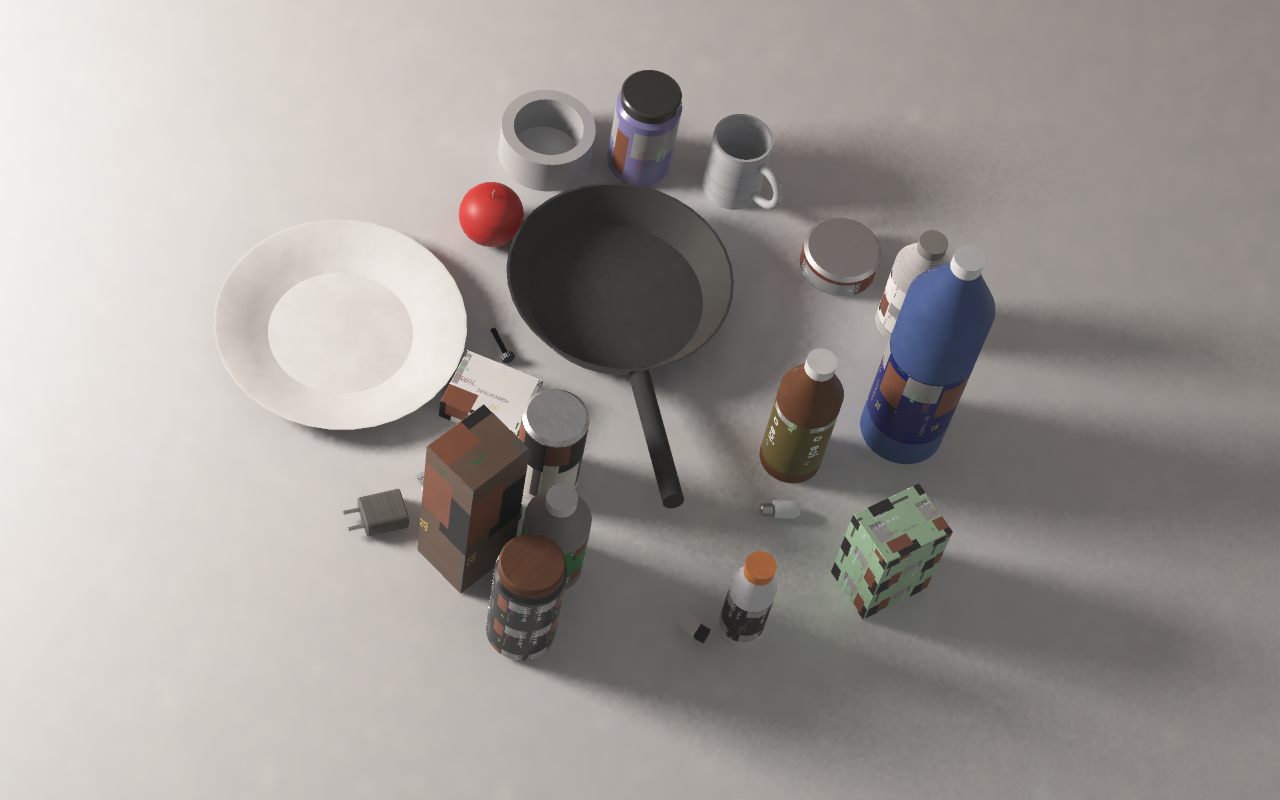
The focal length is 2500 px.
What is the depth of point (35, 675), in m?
2.352
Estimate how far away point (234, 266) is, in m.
2.591
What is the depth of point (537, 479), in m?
2.471
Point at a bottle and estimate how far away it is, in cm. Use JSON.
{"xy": [748, 601], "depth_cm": 237.3}
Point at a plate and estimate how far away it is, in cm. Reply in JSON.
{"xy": [340, 324], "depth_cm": 259.3}
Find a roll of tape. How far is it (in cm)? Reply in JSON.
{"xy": [553, 116], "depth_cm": 275.0}
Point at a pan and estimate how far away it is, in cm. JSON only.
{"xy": [622, 291], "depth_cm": 265.7}
